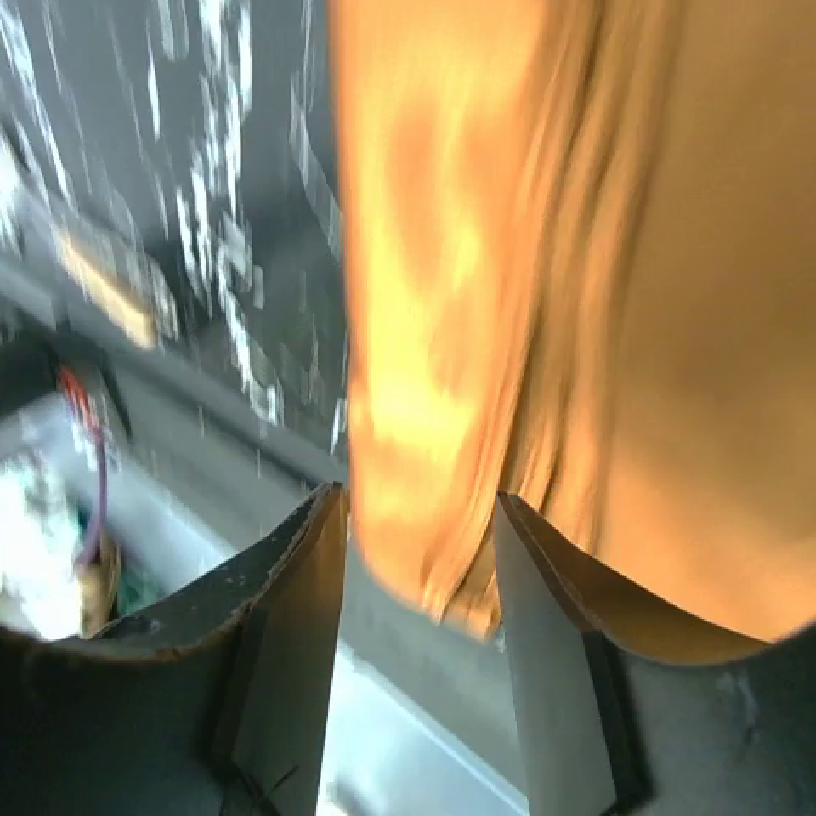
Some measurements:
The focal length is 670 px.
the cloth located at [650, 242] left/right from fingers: Right 4.7 centimeters
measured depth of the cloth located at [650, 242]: 13.0 centimeters
